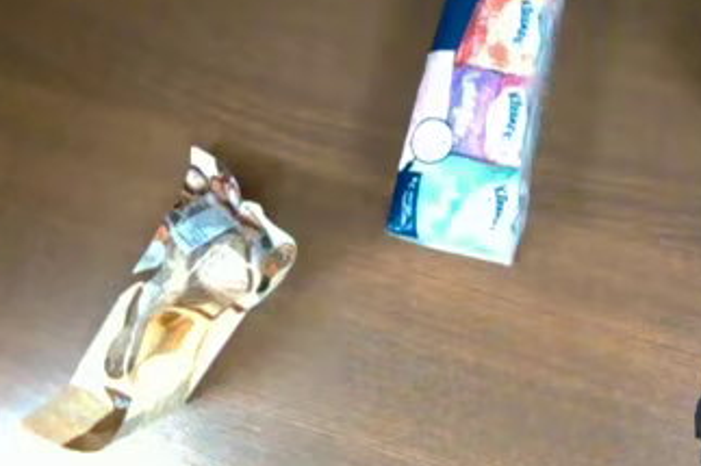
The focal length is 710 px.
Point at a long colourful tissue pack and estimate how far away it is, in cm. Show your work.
Location: (461, 196)
Edges: (440, 22), (551, 46)
Size in the image = sqrt((551 - 440)^2 + (46 - 22)^2) = 114 px
Actual size ≈ 6.6 cm
Depth = focal length * actual size / size in the image = 710 * 6.6 / 114 = 41.1 cm
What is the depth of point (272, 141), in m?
0.502
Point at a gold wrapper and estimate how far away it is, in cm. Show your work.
Location: (220, 256)
Edges: (93, 449), (244, 201)
Size in the image = sqrt((244 - 93)^2 + (449 - 201)^2) = 290 px
Actual size ≈ 17.8 cm
Depth = focal length * actual size / size in the image = 710 * 17.8 / 290 = 43.6 cm
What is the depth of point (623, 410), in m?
0.410
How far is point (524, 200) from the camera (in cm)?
41.6
